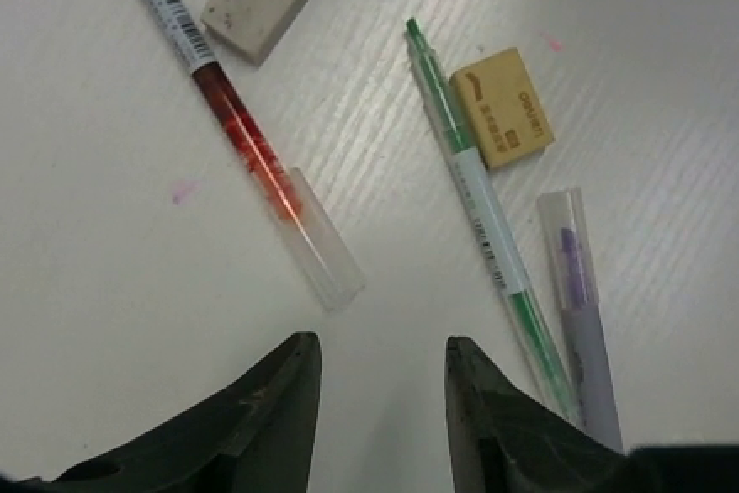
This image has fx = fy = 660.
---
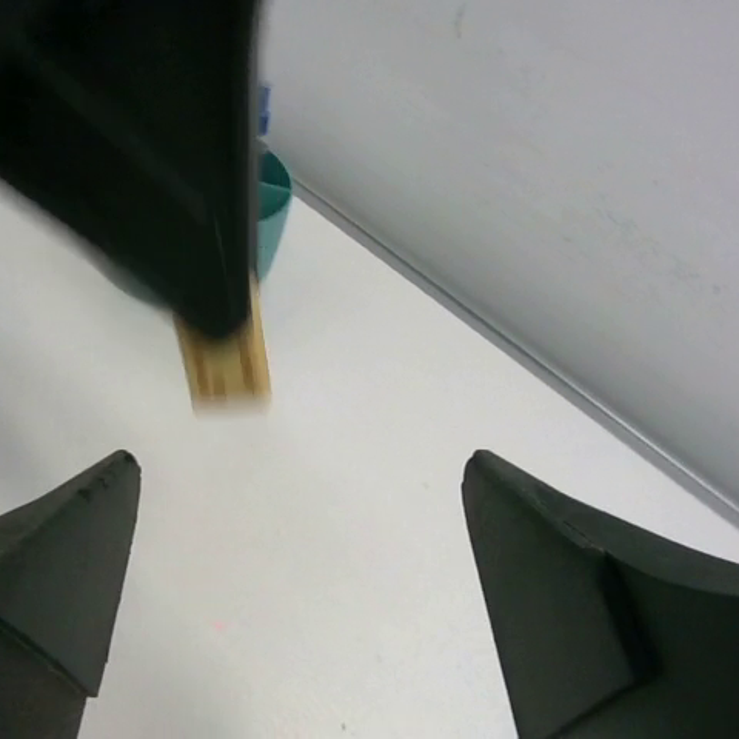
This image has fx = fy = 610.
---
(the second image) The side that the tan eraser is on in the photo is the left.
